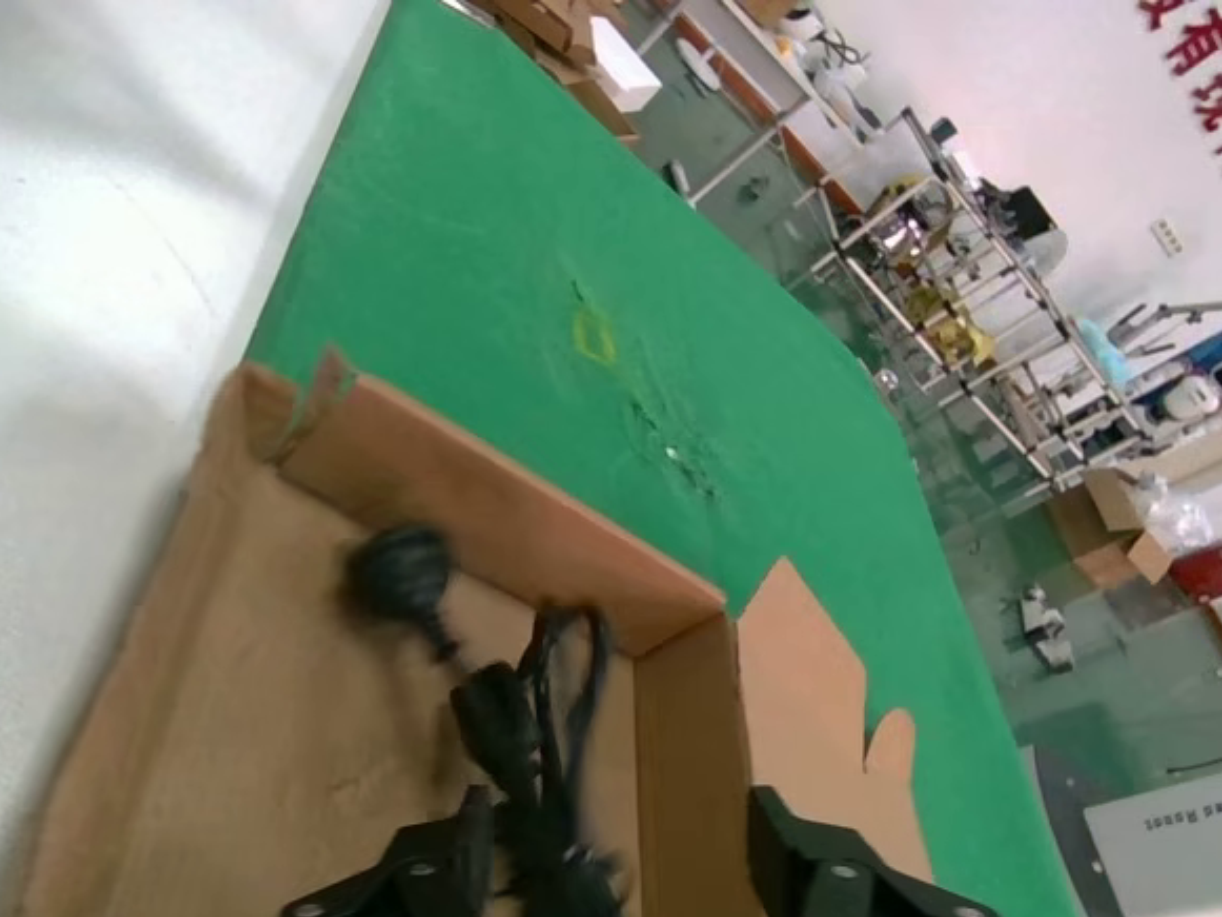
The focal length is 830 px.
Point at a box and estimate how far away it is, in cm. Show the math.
Location: (1096, 520)
Edge pixels: (1080, 487), (1132, 576)
Size in the image = √((1132 − 1080)² + (576 − 487)²) = 103 px
Real size ≈ 57.9 cm
Distance = focal length × real size / size in the image = 830 × 57.9 / 103 = 466.6 cm
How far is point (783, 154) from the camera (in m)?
4.892
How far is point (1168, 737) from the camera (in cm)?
407.1
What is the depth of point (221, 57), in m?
0.384
